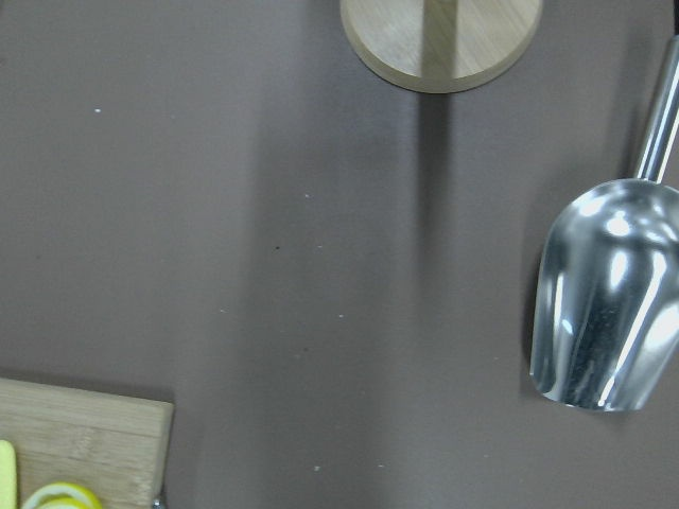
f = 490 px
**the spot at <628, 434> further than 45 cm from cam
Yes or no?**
No.

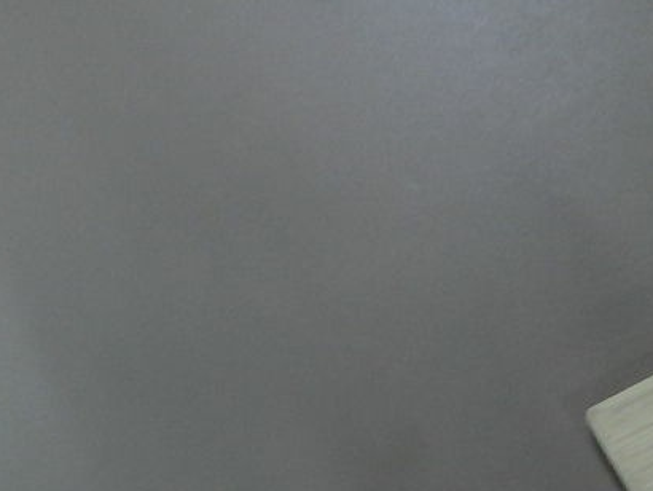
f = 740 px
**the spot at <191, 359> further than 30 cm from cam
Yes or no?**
Yes.

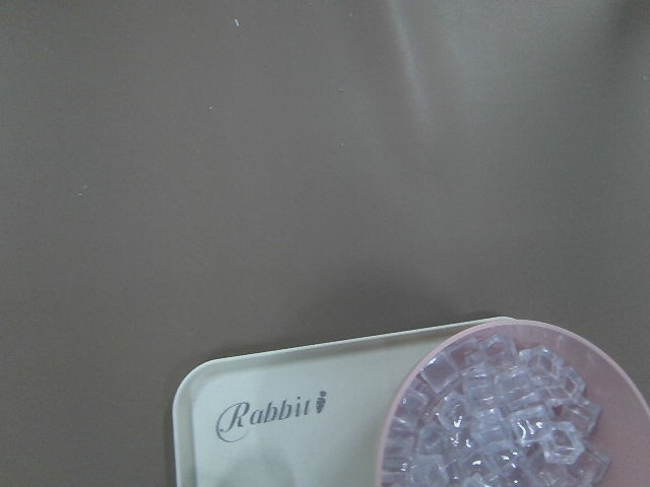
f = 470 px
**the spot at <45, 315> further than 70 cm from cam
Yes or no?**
No.

